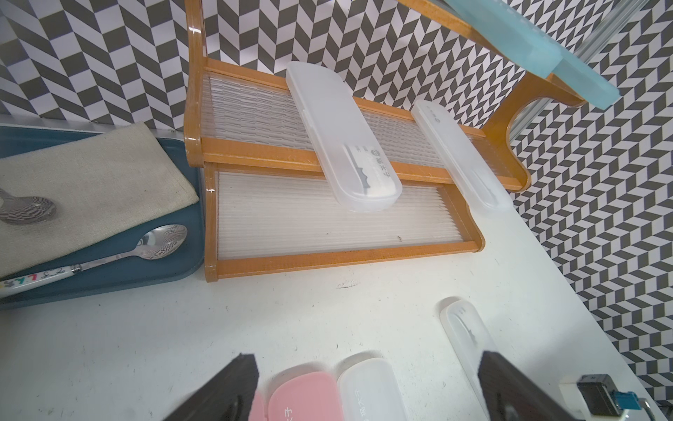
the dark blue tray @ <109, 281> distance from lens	25.3 cm.
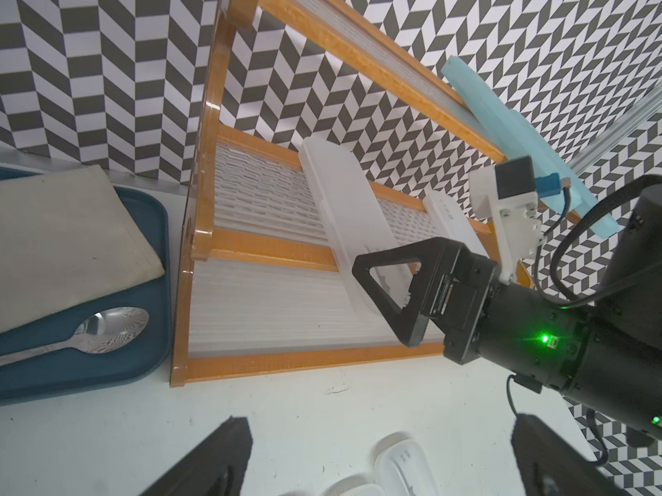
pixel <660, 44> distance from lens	44.8 cm.
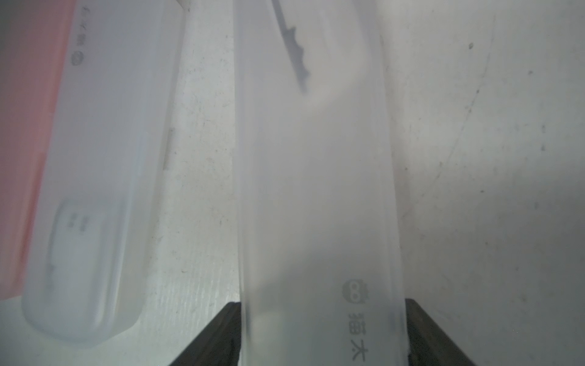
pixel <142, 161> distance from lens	12.8 cm.
